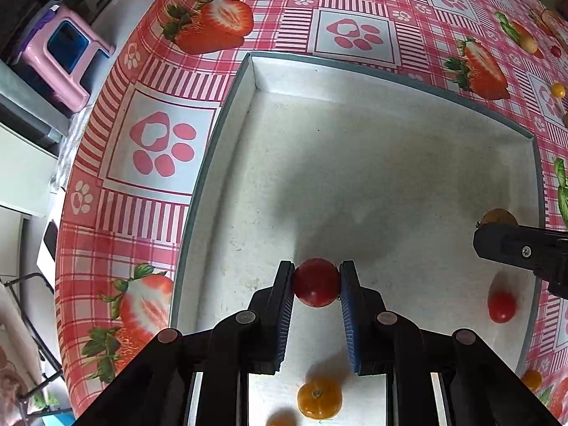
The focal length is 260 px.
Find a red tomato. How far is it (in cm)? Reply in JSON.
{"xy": [315, 278], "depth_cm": 11.0}
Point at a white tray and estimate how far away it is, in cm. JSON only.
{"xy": [334, 161], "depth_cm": 15.3}
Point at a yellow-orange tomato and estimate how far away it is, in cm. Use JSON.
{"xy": [320, 396], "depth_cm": 10.4}
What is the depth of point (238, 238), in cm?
13.9
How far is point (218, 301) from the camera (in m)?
0.130
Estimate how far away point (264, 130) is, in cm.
15.5
